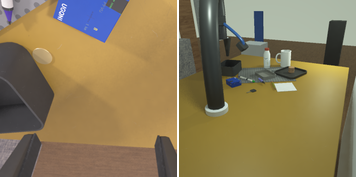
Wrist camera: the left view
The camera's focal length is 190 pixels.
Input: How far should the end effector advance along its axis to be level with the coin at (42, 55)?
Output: The coin at (42, 55) is 0.15 m ahead.
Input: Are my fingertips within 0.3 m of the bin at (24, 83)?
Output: yes
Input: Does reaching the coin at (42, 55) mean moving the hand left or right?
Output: Left, as far as I can tell.
